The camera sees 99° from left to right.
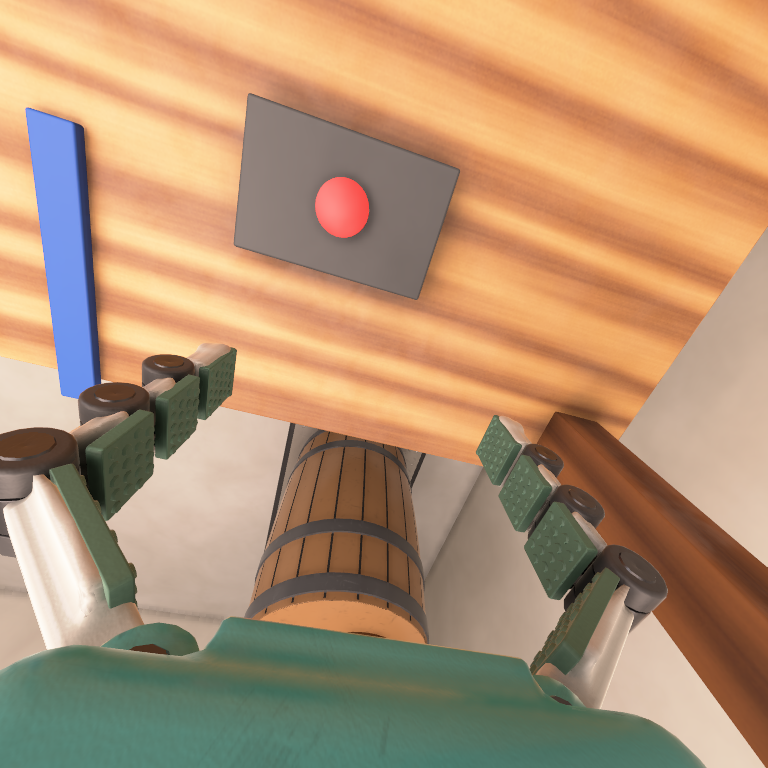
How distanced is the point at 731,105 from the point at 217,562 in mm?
1996

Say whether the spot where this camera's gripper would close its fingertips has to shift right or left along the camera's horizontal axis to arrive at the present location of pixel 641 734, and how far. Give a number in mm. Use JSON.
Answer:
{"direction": "right", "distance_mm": 39}

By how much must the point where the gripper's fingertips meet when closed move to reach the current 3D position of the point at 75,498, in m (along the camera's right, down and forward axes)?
(-0.049, 0.012, -0.089)

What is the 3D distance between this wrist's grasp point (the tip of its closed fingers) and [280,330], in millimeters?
174

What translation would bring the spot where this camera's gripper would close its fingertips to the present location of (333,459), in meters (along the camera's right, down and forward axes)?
(-0.127, 0.192, 0.726)

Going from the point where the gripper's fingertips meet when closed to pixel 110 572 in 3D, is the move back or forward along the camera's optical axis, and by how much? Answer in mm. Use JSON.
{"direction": "back", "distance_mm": 98}

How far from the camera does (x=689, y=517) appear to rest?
218mm

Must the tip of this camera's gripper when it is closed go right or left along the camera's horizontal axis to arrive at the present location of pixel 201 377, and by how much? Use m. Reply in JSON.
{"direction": "left", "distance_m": 0.057}

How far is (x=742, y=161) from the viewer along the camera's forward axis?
0.807 ft

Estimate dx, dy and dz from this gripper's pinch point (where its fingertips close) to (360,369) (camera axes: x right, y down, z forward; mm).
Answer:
(-14, -23, 159)

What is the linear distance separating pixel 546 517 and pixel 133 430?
120 mm

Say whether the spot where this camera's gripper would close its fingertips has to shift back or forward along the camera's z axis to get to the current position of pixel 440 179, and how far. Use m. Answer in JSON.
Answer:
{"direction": "forward", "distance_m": 0.071}

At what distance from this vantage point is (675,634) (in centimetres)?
18.7

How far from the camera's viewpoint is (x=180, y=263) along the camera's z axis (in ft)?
0.870

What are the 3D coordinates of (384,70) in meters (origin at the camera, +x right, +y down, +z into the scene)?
(0.000, -0.209, 0.219)

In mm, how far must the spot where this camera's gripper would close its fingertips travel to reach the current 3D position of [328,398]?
177

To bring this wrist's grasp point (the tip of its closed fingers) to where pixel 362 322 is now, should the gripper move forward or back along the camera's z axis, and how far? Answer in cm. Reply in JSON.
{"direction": "forward", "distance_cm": 14.0}

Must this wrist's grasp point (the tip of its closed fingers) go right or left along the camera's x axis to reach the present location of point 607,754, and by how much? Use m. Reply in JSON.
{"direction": "right", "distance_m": 0.033}

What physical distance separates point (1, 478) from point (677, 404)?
2.954 feet

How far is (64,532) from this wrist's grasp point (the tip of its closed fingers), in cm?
10.6
